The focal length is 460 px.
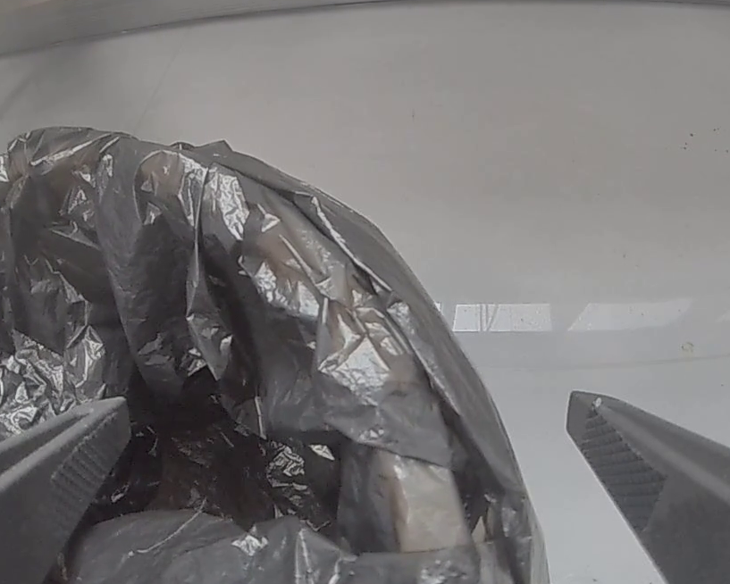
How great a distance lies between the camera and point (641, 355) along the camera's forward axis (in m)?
0.318

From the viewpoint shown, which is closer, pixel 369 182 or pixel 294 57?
pixel 369 182

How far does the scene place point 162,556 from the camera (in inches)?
4.26

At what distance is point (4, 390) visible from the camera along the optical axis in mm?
138

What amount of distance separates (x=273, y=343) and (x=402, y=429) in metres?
0.037

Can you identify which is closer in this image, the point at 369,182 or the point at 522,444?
the point at 522,444

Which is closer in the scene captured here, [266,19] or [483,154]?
[483,154]

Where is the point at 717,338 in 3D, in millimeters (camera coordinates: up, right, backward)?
(-48, 265, -312)

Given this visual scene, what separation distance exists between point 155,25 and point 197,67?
16.8 cm

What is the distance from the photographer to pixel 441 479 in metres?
0.081

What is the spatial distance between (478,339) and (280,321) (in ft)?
0.866

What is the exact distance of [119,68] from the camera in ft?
1.801

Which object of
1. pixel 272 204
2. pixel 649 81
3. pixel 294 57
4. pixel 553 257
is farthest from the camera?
pixel 294 57

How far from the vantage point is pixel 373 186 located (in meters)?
0.407

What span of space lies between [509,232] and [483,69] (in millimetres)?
207

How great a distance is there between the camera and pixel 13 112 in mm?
545

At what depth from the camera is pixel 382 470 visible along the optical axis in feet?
0.266

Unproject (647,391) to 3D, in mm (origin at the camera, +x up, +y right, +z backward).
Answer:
(-78, 198, -308)

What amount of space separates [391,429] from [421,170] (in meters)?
0.354

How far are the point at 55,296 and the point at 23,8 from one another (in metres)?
0.655

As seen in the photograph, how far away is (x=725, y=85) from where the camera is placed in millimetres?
405

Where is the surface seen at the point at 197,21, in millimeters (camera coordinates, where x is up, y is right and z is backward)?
(384, -245, -569)

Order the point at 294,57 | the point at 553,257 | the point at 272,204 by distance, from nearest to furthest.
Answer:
1. the point at 272,204
2. the point at 553,257
3. the point at 294,57
